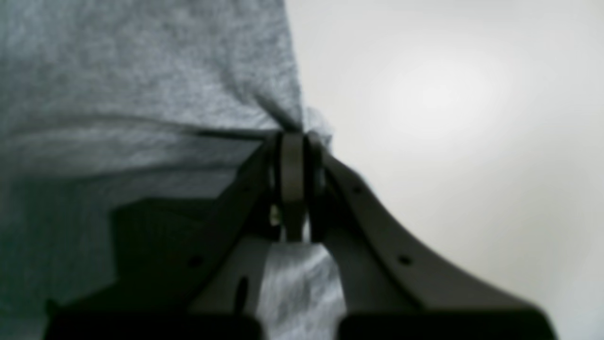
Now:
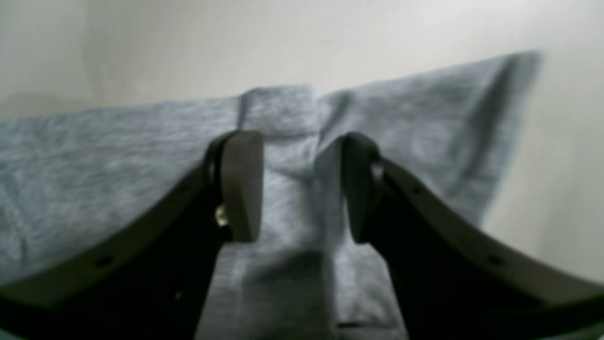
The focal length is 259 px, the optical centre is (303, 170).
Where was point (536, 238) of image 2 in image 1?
out of view
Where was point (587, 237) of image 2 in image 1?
out of view
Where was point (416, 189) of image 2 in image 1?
on the gripper
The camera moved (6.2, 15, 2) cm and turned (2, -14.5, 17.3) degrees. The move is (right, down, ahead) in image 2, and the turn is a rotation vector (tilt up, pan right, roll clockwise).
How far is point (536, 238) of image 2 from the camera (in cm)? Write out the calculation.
In image 1: out of view, so can't triangulate
Depth by eye ≈ 13.7 cm
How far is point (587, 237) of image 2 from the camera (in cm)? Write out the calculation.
In image 1: out of view, so can't triangulate
Depth by eye ≈ 13.7 cm
